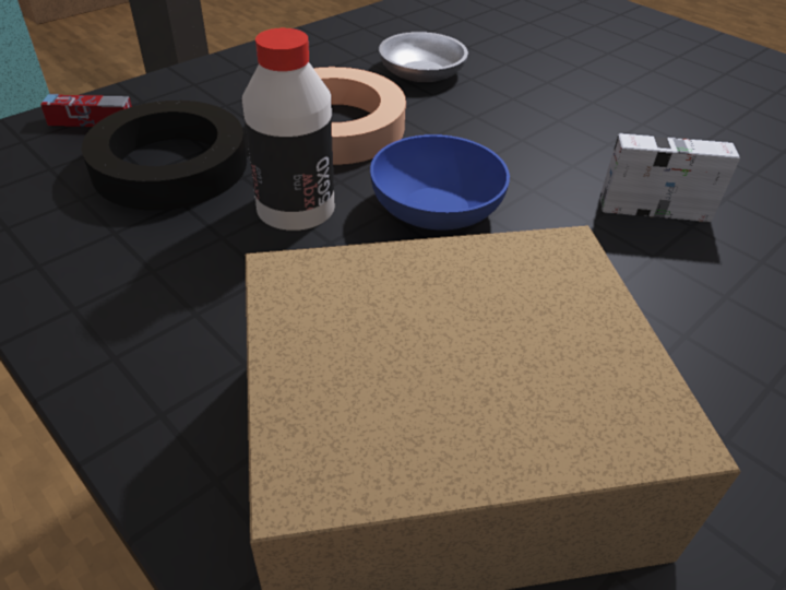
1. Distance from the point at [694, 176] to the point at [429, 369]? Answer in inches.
11.0 in
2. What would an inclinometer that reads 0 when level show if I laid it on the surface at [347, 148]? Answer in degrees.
90°
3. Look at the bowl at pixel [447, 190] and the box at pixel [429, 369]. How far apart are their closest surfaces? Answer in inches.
2.9 in
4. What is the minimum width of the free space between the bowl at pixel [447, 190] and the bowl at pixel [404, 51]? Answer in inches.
5.1 in
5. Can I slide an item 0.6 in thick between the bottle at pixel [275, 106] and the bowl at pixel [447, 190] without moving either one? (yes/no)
yes
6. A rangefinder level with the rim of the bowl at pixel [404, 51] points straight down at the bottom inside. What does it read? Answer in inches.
0.8 in
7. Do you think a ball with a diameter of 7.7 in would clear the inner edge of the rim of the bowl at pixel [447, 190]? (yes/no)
no
